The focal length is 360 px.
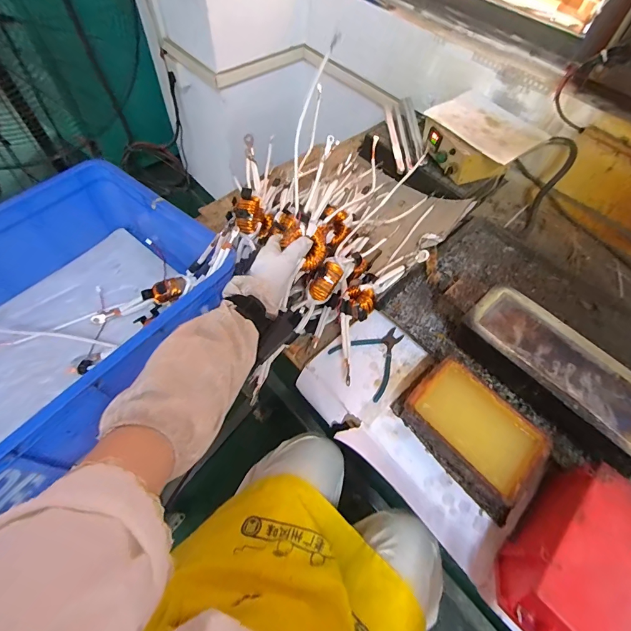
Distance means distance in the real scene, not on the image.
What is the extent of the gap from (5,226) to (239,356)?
0.595m

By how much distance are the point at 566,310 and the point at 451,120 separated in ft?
1.774

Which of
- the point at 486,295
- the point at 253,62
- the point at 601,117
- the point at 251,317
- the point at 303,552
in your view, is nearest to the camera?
the point at 251,317

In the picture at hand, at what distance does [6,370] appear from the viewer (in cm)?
70.9

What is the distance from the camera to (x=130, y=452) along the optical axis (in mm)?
321

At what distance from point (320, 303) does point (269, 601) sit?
0.443 m

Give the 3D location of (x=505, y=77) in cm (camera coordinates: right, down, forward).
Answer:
(49.2, -61.8, 89.4)

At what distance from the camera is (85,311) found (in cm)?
78.5

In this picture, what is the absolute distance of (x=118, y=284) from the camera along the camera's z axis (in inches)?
32.17

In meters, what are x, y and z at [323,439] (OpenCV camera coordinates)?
(0.017, 0.238, 0.719)

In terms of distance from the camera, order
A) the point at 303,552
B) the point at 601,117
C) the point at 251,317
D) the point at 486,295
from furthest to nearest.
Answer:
the point at 601,117, the point at 486,295, the point at 303,552, the point at 251,317

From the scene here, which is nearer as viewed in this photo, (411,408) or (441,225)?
(411,408)

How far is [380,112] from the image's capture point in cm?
106.5

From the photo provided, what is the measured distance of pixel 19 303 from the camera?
78.2cm

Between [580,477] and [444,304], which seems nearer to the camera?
[580,477]

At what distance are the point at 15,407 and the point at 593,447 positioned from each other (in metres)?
1.018

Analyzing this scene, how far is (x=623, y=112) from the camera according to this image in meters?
0.760

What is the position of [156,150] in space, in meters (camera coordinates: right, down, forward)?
(-0.793, -0.833, 1.792)

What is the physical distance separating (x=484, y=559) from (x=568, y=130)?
3.078 ft

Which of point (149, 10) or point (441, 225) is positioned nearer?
point (441, 225)

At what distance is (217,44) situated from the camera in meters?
1.111

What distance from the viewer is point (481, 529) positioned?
1.843ft

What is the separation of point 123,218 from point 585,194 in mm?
1179
